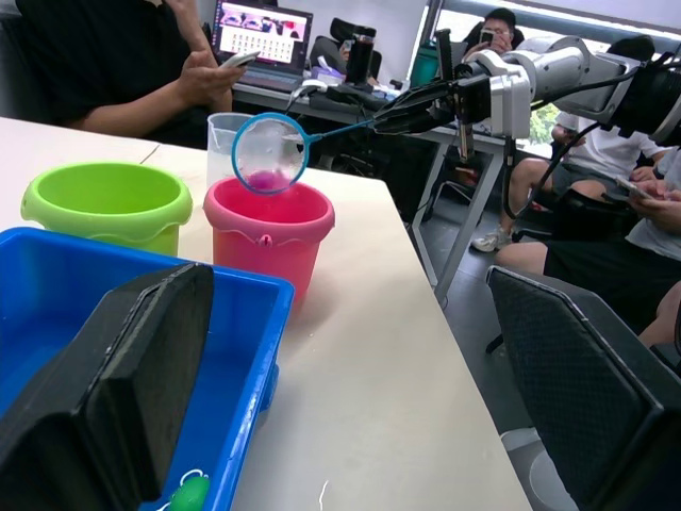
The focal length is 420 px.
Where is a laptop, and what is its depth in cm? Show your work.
Location: (247, 26)
Opposite edges: (213, 35), (307, 54)
Apparent size = sqrt((307 - 213)**2 + (54 - 35)**2) = 96 px
True size ~ 32.2 cm
Distance from the camera = focal length * true size / apparent size = 420 * 32.2 / 96 = 140.9 cm
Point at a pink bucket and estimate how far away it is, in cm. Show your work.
Location: (270, 234)
Opposite edges: (204, 202), (317, 249)
Apparent size = sqrt((317 - 204)**2 + (249 - 202)**2) = 122 px
True size ~ 10.0 cm
Distance from the camera = focal length * true size / apparent size = 420 * 10.0 / 122 = 34.4 cm
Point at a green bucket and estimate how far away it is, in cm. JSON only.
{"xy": [129, 204], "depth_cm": 38.3}
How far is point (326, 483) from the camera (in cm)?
25.4
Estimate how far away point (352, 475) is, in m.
0.263
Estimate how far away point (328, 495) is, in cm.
24.8
